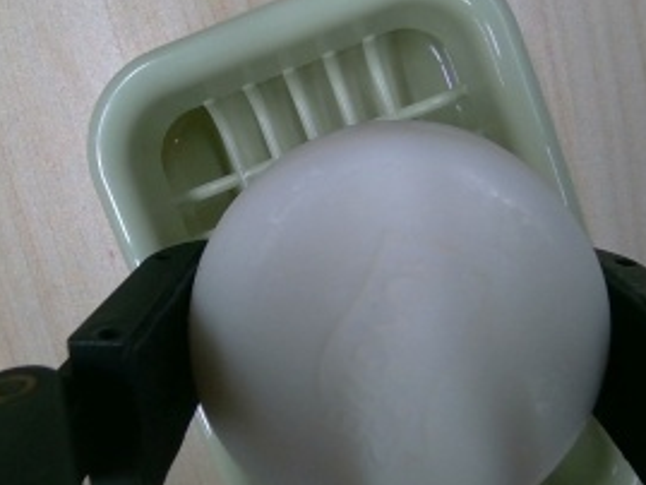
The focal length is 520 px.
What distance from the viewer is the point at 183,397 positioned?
0.262 feet

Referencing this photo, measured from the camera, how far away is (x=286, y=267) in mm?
70

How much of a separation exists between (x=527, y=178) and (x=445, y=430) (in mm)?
36

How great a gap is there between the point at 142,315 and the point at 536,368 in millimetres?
54

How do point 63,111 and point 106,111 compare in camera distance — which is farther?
point 63,111

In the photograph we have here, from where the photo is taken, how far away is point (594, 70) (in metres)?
0.124

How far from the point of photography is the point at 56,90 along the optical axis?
0.131 m

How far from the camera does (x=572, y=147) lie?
127 millimetres

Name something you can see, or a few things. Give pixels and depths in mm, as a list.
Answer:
- rounded white soap bar (395, 334): 69 mm
- pale green ribbed soap dish (306, 70): 109 mm

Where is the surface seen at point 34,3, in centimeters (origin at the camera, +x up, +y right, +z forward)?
(5.9, -7.1, 12.8)

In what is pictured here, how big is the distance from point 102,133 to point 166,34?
0.044 m

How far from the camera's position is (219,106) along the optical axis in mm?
110

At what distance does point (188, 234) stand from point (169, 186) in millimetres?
11

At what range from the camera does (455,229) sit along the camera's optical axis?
2.67 inches

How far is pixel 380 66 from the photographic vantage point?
0.111 metres

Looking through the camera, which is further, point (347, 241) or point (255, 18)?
point (255, 18)

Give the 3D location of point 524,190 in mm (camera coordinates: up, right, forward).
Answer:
(7, 27, 70)
